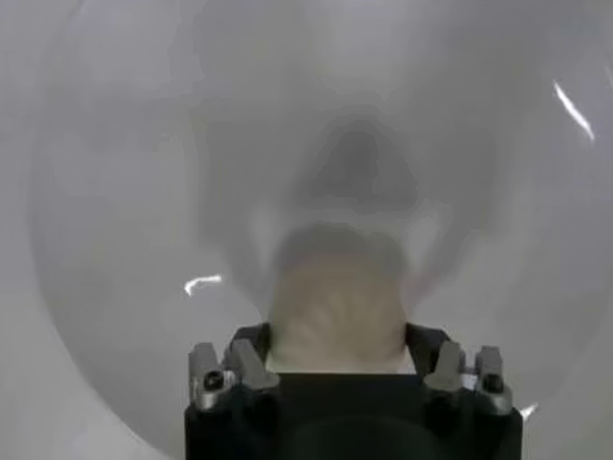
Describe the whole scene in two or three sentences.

A black gripper with metal fittings reaches in from the bottom edge, with a pale, rounded, bun-like item between its jaws. Behind it is a large, smooth, round greyish-white surface like a plate, with soft shadows and a few bright glints of light.

distance camera the plate @ 133,188
Round it.

9 inches.

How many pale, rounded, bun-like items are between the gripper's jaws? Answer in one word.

One

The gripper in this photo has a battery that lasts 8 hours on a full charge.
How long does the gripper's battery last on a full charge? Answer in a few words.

8 hours

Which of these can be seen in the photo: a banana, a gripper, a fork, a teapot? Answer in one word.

Gripper

